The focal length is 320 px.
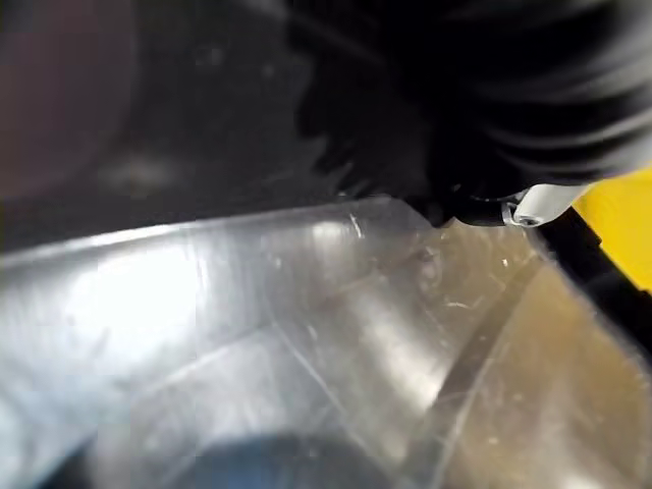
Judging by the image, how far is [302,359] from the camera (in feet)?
0.434

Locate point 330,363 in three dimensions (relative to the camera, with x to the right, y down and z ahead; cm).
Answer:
(-0.1, 4.2, 13.2)

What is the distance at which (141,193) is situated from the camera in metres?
0.106

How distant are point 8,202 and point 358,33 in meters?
0.113

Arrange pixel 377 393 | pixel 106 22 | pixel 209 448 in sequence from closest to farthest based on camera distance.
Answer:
pixel 106 22, pixel 209 448, pixel 377 393

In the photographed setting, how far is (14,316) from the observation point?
0.086 meters

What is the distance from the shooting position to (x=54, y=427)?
8.6 centimetres

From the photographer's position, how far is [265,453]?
11.0cm

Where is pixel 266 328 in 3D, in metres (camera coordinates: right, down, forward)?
(-0.028, 0.028, 0.136)

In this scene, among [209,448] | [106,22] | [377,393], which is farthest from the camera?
[377,393]

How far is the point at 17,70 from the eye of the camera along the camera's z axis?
7.0cm

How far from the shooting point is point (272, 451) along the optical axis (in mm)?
111

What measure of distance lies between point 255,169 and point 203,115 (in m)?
0.028

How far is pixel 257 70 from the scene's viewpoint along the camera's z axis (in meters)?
0.100

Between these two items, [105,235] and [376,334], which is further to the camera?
[376,334]

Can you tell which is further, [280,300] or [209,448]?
[280,300]

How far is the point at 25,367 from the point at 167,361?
36mm

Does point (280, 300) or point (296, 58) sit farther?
point (280, 300)

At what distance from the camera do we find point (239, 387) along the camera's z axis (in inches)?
4.47

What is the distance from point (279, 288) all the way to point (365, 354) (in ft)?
0.165

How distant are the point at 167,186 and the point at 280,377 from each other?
0.265 feet

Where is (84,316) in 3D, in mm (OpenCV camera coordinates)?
(-76, 16, 98)
